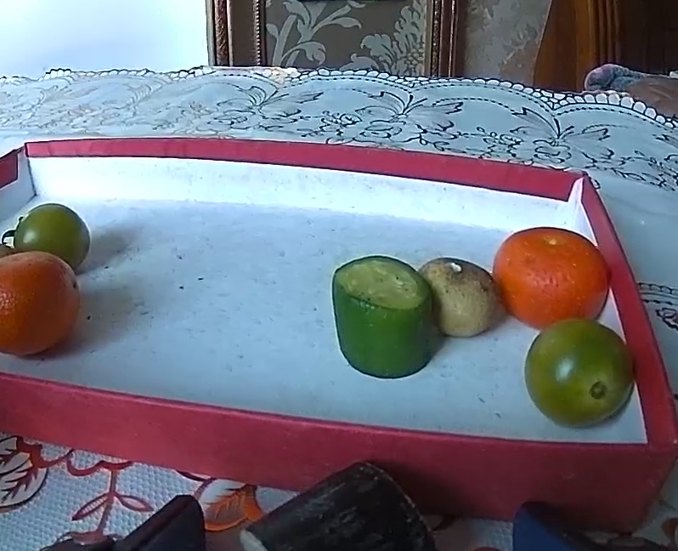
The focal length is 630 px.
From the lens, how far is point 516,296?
223 millimetres

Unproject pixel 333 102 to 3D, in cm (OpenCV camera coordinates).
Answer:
(-0.5, -14.2, 50.7)

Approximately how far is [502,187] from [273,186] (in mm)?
114

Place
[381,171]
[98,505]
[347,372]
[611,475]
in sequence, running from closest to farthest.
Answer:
[611,475], [98,505], [347,372], [381,171]

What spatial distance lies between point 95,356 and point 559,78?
1089 millimetres

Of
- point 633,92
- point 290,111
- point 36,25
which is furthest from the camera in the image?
point 633,92

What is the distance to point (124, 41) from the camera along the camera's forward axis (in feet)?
2.706

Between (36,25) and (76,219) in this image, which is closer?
(76,219)

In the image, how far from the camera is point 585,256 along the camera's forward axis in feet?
0.719

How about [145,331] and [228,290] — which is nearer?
[145,331]

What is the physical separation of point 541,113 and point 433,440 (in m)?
0.415

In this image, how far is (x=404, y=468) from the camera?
148mm

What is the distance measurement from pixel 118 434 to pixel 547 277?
151 millimetres

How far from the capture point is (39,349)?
0.691 feet

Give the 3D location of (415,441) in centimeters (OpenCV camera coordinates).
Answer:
(1.7, 3.8, 14.1)

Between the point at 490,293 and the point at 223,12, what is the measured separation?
73.3 cm

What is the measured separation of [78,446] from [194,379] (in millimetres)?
47

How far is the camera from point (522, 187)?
0.296 metres

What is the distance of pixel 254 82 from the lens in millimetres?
569

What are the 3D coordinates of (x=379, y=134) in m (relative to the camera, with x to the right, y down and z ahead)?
(0.027, -0.098, 0.433)

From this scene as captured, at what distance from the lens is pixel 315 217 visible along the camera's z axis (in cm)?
30.9

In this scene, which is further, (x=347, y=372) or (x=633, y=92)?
(x=633, y=92)

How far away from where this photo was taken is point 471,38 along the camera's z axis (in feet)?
3.518
